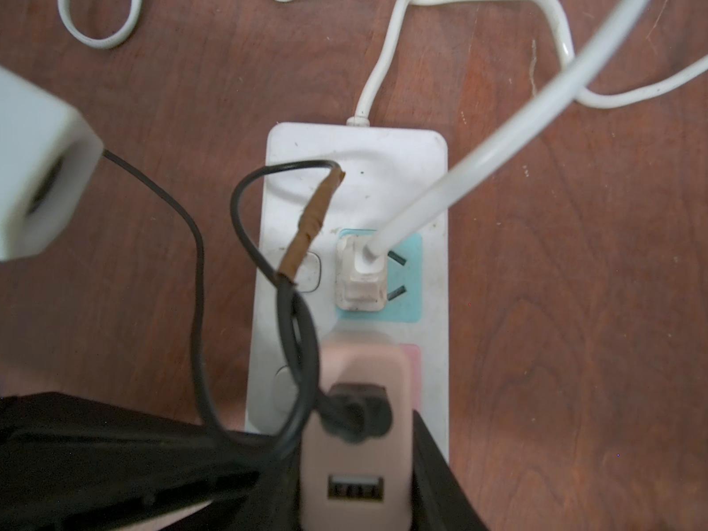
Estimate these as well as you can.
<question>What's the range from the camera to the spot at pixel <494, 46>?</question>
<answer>16.6cm or so.</answer>
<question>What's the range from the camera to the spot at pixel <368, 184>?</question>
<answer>12.6cm or so.</answer>
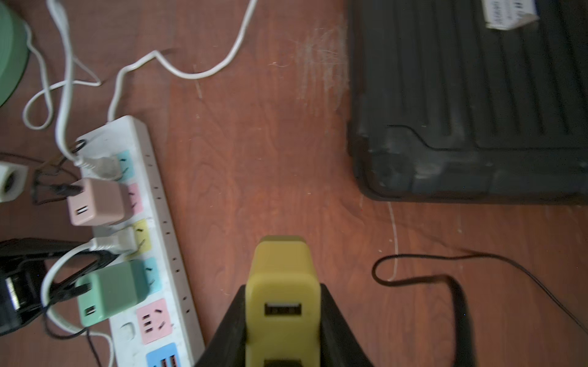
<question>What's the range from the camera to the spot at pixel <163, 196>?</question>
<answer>25.7cm or so.</answer>
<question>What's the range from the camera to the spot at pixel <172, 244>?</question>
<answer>24.0cm or so.</answer>
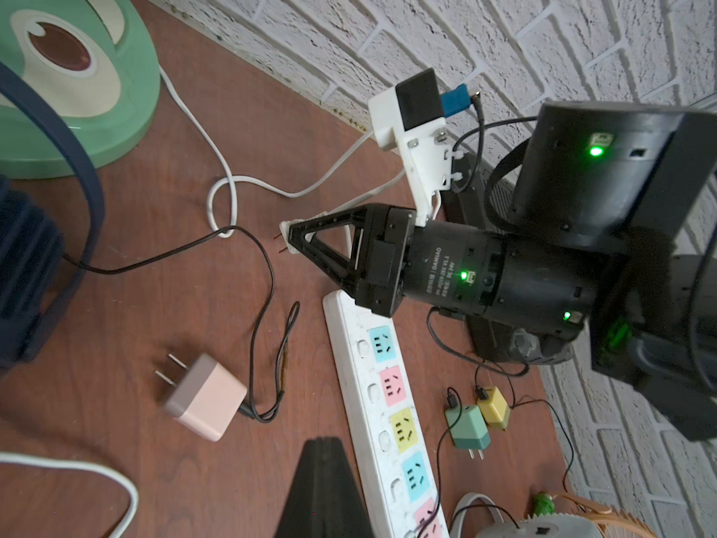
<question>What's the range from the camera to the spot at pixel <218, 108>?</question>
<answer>29.6cm or so.</answer>
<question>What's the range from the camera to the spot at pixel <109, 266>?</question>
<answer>19.3cm or so.</answer>
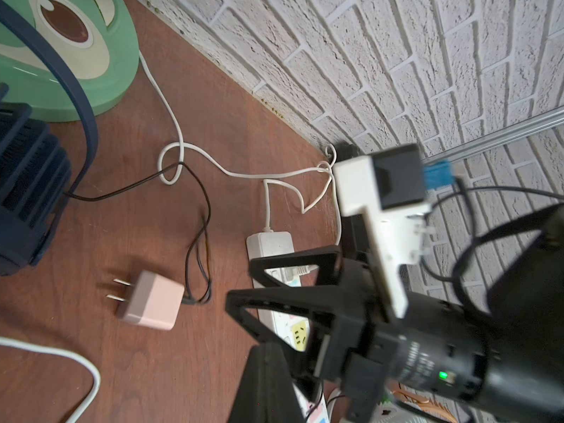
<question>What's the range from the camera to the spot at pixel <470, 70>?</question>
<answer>51.7cm or so.</answer>
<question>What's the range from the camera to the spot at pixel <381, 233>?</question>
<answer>12.9cm or so.</answer>
